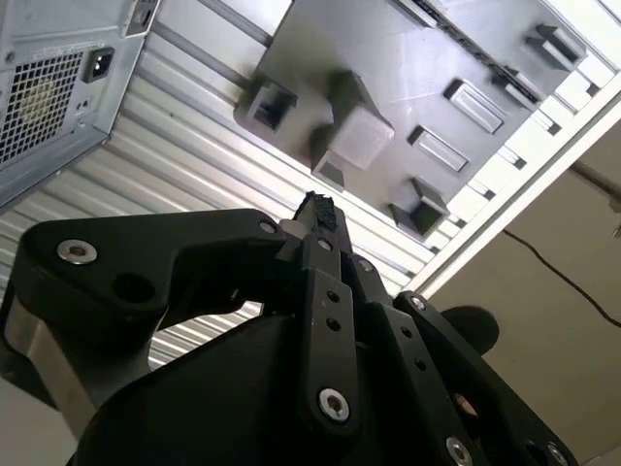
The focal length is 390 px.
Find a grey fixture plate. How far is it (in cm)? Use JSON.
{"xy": [447, 109], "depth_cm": 32.7}
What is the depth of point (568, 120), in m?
0.338
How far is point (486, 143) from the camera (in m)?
0.341
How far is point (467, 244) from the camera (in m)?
0.413
